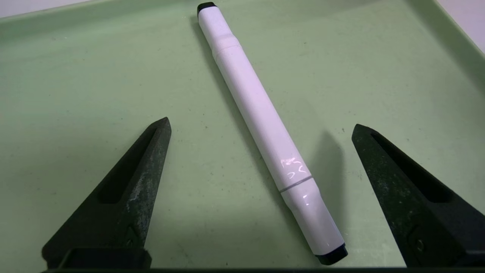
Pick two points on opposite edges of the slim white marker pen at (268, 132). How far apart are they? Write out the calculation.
True span ~ 1.6 cm
Edge pixels: (254, 141), (283, 125)
Span in the image = sqrt((283 - 254)**2 + (141 - 125)**2) = 33 px
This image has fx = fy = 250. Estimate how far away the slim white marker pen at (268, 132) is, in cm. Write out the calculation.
Depth = focal length * true span / span in the image = 250 * 1.6 / 33 = 12.1 cm
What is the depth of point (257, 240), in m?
0.110
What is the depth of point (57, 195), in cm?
10.5
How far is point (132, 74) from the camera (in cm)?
13.0
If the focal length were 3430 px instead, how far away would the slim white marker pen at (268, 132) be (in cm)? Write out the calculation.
Depth = focal length * true span / span in the image = 3430 * 1.6 / 33 = 166.3 cm
